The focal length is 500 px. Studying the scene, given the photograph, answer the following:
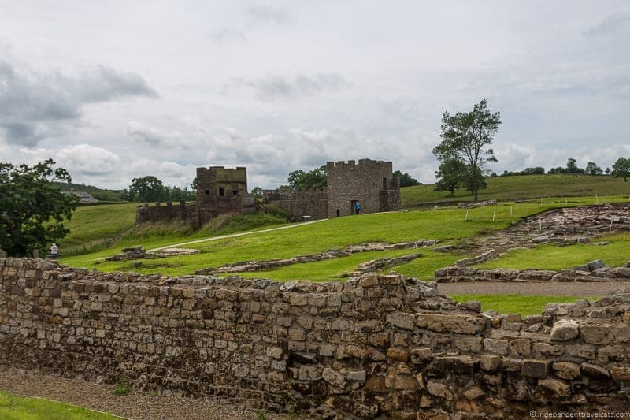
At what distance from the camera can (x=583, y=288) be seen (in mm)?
15477

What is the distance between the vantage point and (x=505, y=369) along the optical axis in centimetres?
745

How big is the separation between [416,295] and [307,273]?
41.8 feet

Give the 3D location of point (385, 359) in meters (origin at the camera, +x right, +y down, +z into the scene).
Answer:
(1.20, 2.56, 8.59)

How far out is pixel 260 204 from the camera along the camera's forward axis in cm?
6041

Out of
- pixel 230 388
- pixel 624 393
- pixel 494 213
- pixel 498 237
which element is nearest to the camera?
pixel 624 393

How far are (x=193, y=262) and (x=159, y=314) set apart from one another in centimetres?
1765

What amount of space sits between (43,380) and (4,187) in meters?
32.9

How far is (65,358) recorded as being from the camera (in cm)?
1212

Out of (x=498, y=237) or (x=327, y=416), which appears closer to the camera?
(x=327, y=416)

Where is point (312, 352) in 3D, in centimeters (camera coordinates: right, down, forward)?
(-5, 264, 930)

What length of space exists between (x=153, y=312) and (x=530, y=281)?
12643 millimetres

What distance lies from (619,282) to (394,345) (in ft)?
37.2

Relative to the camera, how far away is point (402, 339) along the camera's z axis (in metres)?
8.44

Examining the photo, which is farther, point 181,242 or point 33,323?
point 181,242

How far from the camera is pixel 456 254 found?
23.8m

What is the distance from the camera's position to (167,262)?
29422mm

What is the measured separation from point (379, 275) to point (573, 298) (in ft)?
25.9

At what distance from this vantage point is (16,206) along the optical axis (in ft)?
126

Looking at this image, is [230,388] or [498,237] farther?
[498,237]

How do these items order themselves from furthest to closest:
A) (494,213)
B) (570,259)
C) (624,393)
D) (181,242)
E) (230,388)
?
(181,242)
(494,213)
(570,259)
(230,388)
(624,393)

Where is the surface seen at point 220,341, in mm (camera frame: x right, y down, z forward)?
(-1922, 2664, 10188)

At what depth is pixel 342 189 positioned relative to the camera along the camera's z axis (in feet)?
194
